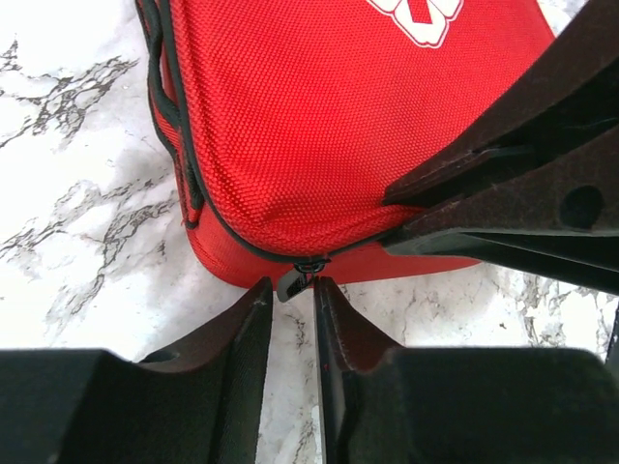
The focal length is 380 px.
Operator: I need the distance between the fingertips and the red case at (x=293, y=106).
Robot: From the end effector fingertips to the red case it is 0.067 m.
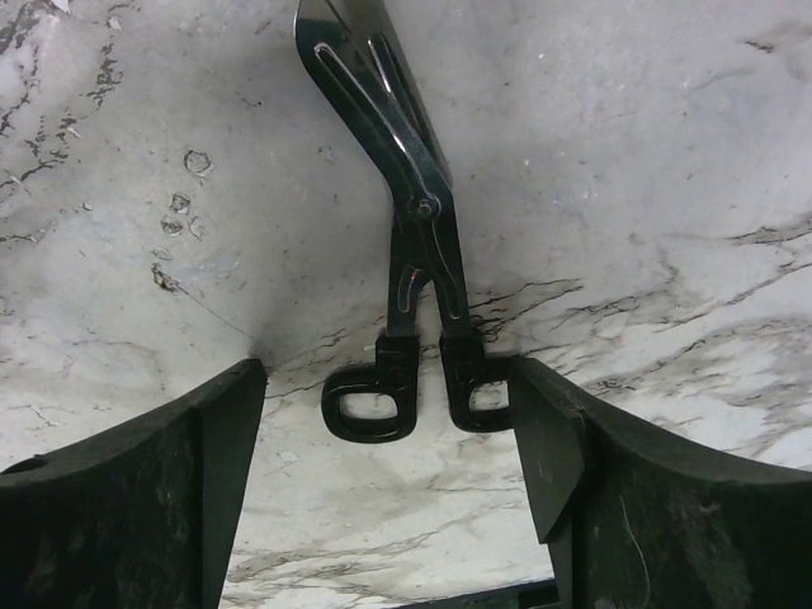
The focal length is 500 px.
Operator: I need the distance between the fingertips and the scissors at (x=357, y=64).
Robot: From the end effector fingertips to the scissors it is 0.084 m.
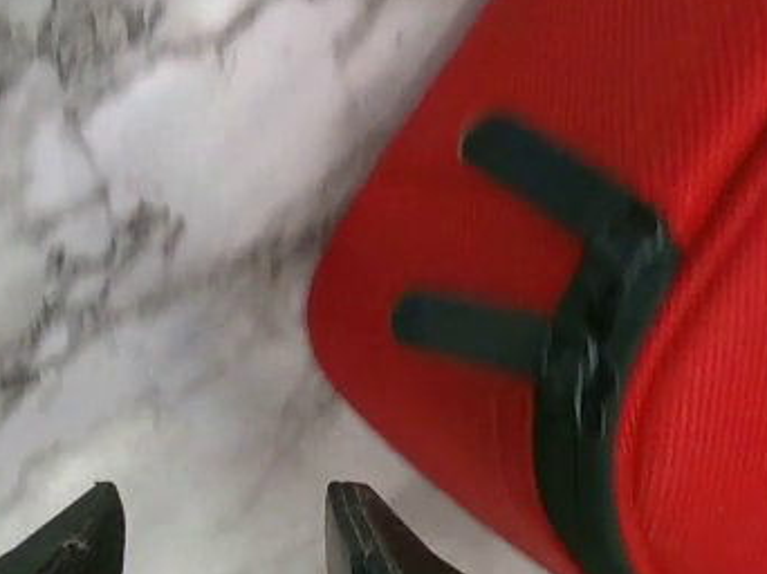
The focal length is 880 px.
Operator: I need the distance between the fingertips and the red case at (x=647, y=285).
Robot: From the end effector fingertips to the red case it is 0.074 m.
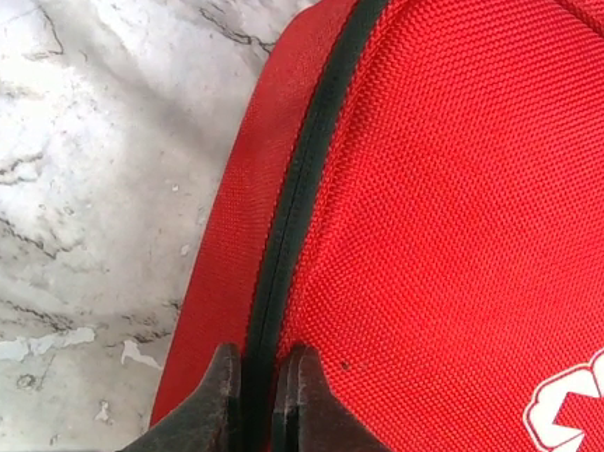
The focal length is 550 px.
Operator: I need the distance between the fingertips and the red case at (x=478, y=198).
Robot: From the end effector fingertips to the red case it is 0.072 m.
